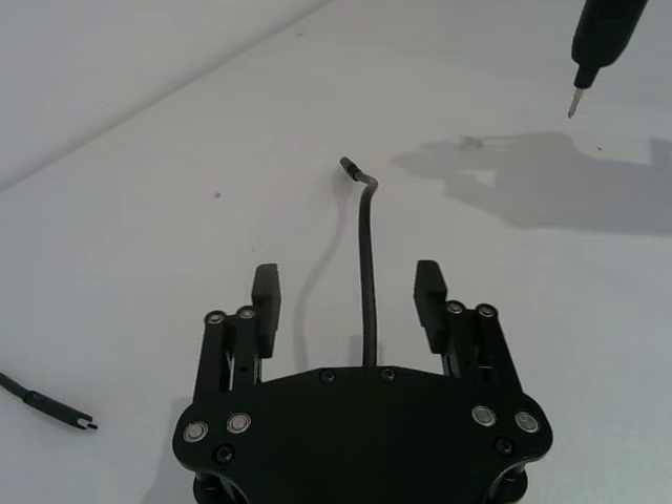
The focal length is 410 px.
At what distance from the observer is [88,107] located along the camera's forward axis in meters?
0.408

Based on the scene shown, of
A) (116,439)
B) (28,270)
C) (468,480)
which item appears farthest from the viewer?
(28,270)

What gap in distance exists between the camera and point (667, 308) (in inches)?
10.52

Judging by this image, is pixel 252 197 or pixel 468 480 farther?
pixel 252 197

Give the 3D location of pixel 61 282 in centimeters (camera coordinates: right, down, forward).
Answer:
(-21.9, 2.3, 32.8)

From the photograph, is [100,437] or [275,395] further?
[100,437]

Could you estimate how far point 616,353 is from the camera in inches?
9.91

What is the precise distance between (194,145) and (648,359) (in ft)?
1.354

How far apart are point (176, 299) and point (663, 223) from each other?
0.373 metres

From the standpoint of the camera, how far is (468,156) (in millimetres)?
371

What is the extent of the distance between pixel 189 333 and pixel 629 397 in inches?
11.00

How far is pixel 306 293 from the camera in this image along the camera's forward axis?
29.8cm

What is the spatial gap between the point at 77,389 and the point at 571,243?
358 millimetres

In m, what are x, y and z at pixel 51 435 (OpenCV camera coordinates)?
(-0.170, 0.109, 0.245)

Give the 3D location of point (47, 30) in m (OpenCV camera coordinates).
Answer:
(-0.249, -0.193, 0.354)

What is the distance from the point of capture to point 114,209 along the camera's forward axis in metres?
0.369

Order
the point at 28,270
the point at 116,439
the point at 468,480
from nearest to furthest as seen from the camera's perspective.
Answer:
the point at 468,480, the point at 116,439, the point at 28,270

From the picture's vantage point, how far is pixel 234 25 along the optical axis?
20.70 inches

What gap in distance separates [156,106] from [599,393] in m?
0.495

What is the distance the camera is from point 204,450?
0.097m

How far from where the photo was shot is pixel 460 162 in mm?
369

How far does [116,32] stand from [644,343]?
514 mm

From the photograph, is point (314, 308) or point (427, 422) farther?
point (314, 308)
